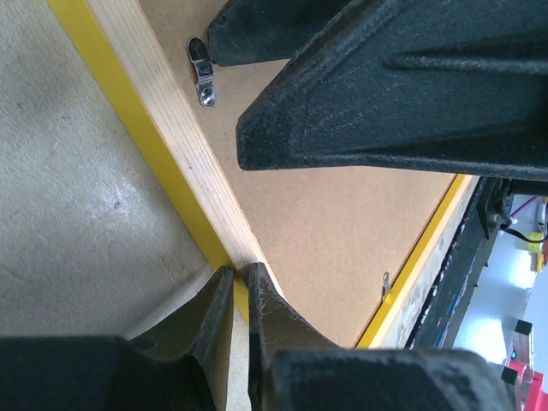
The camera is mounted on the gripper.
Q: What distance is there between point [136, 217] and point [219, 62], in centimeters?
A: A string stretched from point [136, 217] to point [219, 62] would measure 6.2 cm.
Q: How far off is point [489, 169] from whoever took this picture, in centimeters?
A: The camera sees point [489, 169] at a depth of 8.3 cm.
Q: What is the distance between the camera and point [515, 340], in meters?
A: Measured from the camera, point [515, 340] is 0.829 m away.
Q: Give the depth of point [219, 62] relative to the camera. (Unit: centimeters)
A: Along the camera's viewing axis, point [219, 62] is 13.2 cm out.
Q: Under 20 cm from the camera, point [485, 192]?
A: no
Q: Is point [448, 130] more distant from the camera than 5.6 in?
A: no
